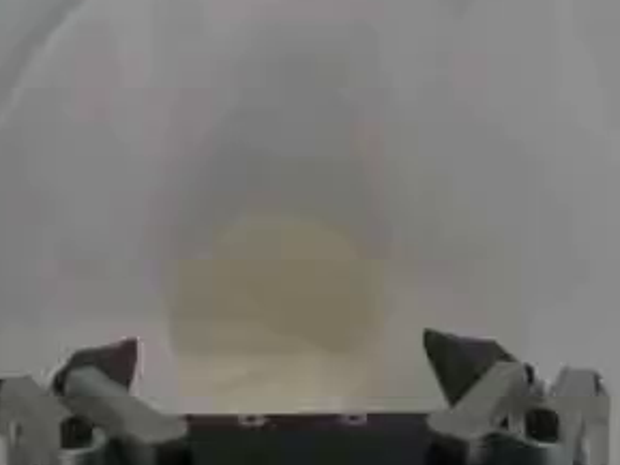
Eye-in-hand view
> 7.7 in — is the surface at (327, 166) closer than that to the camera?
No
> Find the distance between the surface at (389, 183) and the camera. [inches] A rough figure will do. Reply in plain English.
From the lens, the surface at (389, 183) is about 10 in away.
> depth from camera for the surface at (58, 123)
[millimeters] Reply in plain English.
The surface at (58, 123) appears at a camera distance of 223 mm.
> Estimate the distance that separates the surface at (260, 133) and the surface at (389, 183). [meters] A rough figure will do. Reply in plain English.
The straight-line distance between the surface at (260, 133) and the surface at (389, 183) is 0.05 m.
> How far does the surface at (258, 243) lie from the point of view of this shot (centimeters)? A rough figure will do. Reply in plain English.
Measured from the camera, the surface at (258, 243) is 25 cm away.
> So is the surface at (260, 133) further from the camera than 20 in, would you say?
No
